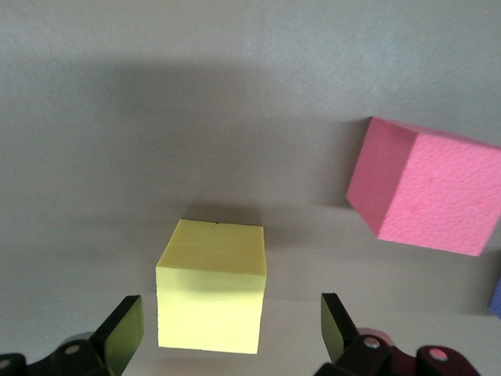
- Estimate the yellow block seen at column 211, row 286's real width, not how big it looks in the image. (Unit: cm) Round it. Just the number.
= 6
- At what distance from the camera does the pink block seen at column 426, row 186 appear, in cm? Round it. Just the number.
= 15
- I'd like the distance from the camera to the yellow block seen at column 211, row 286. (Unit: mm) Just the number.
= 171
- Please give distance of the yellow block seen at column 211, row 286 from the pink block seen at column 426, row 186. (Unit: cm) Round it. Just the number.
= 13
